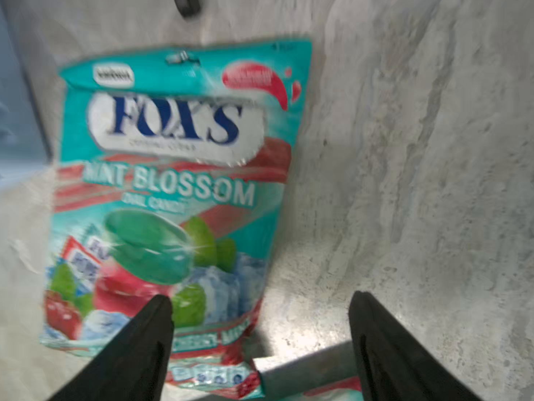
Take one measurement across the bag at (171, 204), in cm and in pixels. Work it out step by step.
True size ≈ 12.8 cm
Opposite edges: (56, 188), (276, 220)
Apparent size = √((276 − 56)² + (220 − 188)²) = 222 px
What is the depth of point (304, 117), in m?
0.131
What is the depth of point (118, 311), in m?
0.131
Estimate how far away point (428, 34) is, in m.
0.123
